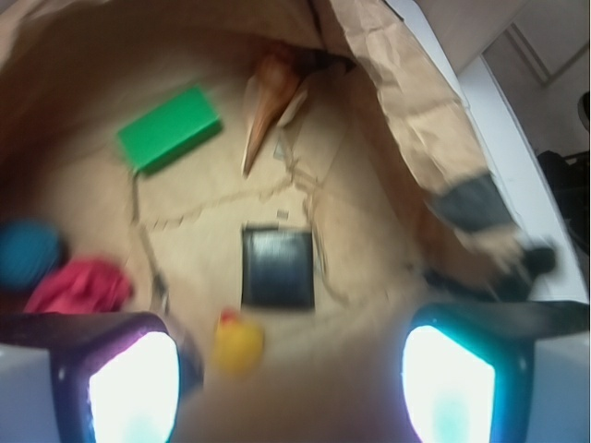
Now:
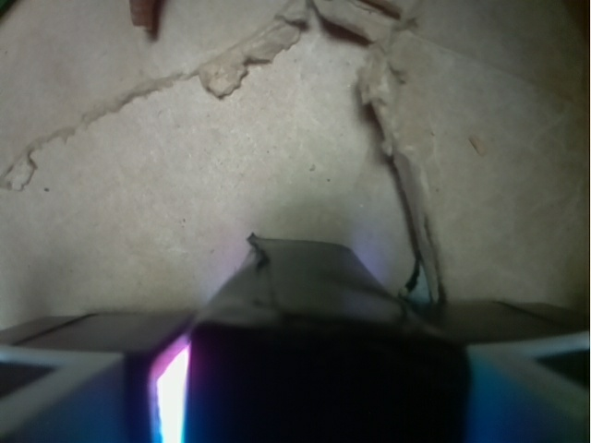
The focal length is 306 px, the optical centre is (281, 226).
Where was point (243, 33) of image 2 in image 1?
[272, 184]
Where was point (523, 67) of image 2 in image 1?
[354, 198]
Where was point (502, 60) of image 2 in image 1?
[347, 196]
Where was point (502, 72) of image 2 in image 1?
[347, 200]
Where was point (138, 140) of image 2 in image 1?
[239, 211]
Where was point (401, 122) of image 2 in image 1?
[315, 213]
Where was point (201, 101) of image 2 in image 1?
[258, 202]
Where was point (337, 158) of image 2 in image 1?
[296, 221]
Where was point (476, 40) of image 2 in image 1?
[339, 190]
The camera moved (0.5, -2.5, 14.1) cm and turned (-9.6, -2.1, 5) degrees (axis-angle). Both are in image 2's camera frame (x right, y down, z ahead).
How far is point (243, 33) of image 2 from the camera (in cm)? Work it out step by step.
Match in image 1: (272, 184)
Lens distortion: too large to triangulate
Depth by eye ≈ 5.6 cm
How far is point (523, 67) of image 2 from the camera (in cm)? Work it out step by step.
Match in image 1: (354, 198)
Lens distortion: too large to triangulate
Depth by eye ≈ 5.6 cm
